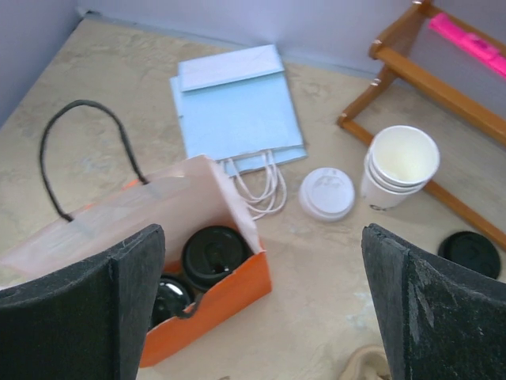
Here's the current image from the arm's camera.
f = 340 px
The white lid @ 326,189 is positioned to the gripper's right.
